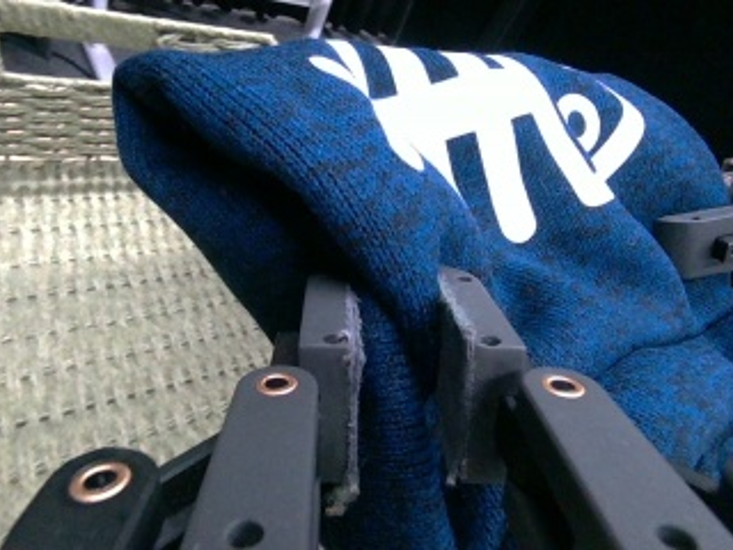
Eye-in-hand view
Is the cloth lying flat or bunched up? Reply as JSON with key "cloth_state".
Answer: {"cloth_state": "bunched up"}
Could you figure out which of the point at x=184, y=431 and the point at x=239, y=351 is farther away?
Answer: the point at x=239, y=351
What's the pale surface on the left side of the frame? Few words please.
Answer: A woven, wicker-like surface
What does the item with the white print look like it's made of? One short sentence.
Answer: It looks like a soft knit fabric.
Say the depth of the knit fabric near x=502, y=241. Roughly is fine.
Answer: roughly 6 inches
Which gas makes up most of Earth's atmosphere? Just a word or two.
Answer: Nitrogen
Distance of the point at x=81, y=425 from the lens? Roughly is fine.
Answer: roughly 10 inches
